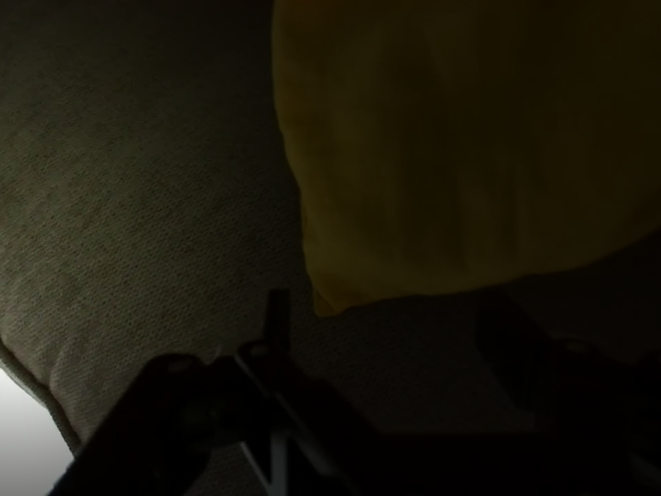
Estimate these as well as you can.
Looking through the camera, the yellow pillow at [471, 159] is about 210 mm away.
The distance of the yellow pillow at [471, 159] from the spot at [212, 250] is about 158 mm.
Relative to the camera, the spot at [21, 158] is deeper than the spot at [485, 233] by 116 mm.
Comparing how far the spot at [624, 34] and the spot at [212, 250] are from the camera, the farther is the spot at [212, 250].
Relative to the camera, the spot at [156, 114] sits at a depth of 327 mm.
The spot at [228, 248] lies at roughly 295 mm from the camera.
